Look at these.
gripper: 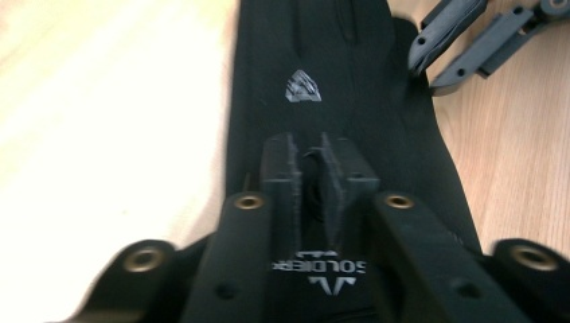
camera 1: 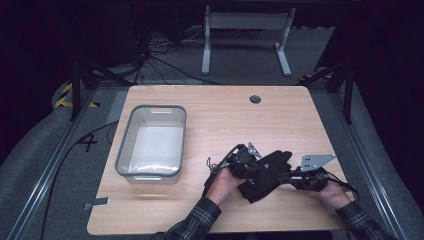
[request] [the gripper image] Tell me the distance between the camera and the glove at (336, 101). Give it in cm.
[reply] 16.3 cm
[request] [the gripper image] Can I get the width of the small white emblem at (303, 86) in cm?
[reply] 1.7 cm
